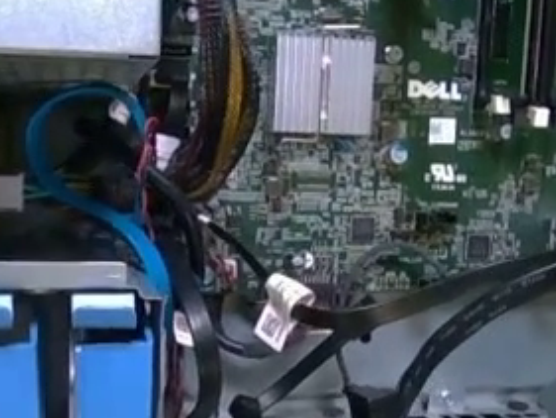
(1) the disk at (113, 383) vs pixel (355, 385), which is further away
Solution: I'd go with pixel (355, 385).
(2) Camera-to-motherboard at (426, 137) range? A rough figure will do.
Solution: 0.36 meters from the camera.
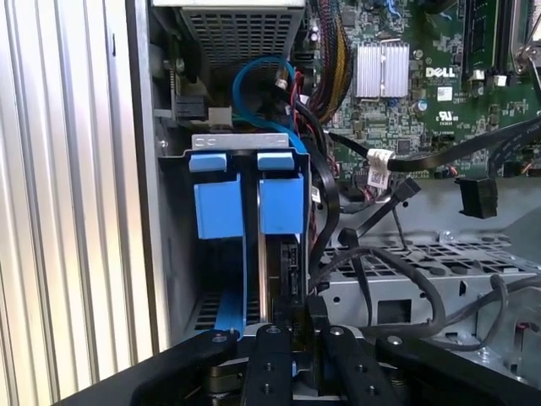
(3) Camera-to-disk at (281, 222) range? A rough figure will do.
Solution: 0.16 meters from the camera.
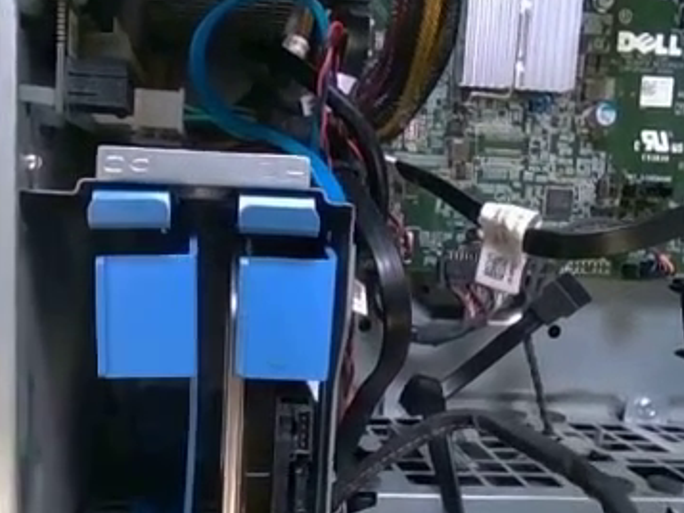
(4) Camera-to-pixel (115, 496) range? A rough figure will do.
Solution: 0.26 meters from the camera.
